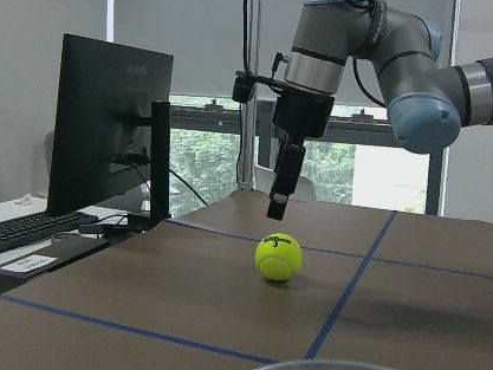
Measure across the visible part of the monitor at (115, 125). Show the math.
Real span ≈ 31.2 cm
Endpoints: (108, 198), (123, 45)
Span in the image = √((123 − 108)² + (198 − 45)²) = 154 px
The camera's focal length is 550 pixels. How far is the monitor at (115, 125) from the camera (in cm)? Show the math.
Depth = focal length × real span ÷ span in the image = 550 × 31.2 ÷ 154 = 111.4 cm
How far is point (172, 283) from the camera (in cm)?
76.7
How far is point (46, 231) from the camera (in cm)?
126.9
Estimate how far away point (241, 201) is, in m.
1.292
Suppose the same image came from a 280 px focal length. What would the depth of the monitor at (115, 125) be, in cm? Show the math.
Depth = focal length × real span ÷ span in the image = 280 × 31.2 ÷ 154 = 56.7 cm
